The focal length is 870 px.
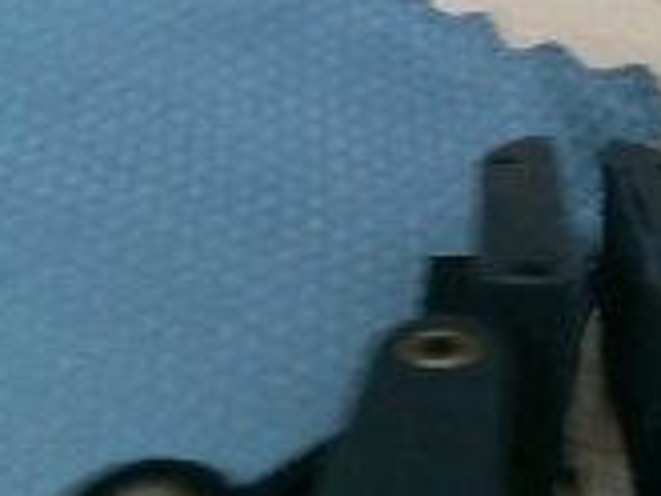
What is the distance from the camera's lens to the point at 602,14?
127mm

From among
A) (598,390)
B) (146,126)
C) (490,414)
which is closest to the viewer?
(490,414)

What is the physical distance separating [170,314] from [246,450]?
0.056 feet

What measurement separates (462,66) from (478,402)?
0.185ft

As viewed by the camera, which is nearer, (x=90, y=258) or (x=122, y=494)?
(x=122, y=494)

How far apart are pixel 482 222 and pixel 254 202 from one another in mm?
29

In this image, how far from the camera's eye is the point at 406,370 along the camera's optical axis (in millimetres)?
69

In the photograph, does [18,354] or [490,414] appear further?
[18,354]

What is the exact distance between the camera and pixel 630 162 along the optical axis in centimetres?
9.1

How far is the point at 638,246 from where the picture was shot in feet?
0.256

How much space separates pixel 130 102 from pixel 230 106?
1.2 cm

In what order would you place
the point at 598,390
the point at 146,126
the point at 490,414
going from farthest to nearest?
1. the point at 146,126
2. the point at 598,390
3. the point at 490,414

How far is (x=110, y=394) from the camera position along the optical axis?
3.79 inches

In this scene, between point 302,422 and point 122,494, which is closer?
point 122,494

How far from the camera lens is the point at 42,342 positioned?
10.0cm

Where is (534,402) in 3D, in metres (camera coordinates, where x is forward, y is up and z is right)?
(0.076, -0.014, 0.018)

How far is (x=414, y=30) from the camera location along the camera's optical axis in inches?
4.48

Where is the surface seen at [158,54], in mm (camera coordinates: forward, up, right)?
(116, 25, -21)

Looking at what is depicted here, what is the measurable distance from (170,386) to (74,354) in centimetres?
1.1

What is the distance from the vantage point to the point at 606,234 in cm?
9.1

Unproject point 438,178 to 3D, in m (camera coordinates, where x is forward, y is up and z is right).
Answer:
(0.100, 0.008, 0.013)

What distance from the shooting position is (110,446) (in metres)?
0.094

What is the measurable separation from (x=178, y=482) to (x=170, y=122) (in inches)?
2.15
